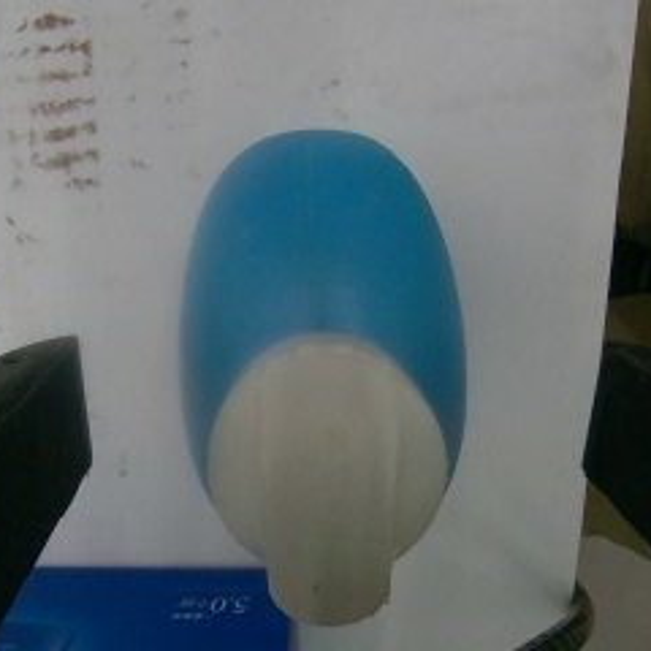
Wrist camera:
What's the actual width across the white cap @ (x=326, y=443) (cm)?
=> The estimated width of the white cap @ (x=326, y=443) is 3.1 centimeters.
